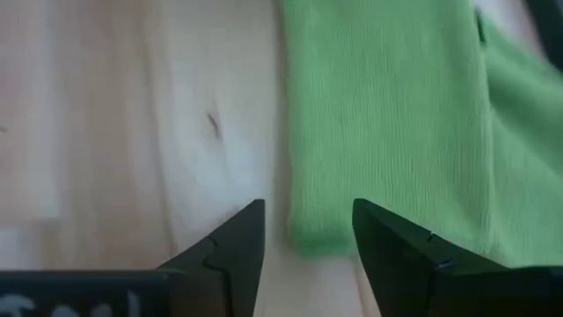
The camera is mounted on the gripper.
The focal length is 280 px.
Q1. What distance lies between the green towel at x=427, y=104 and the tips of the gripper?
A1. About 8.3 cm.

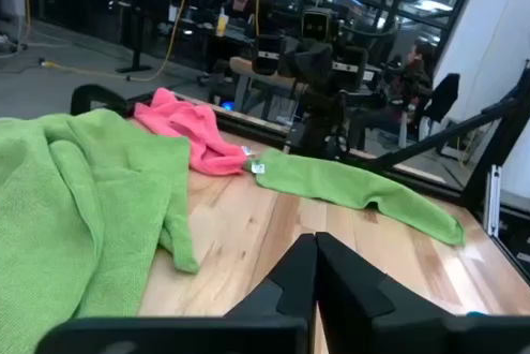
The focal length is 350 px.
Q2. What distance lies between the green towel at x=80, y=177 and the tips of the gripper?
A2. About 34.0 cm.

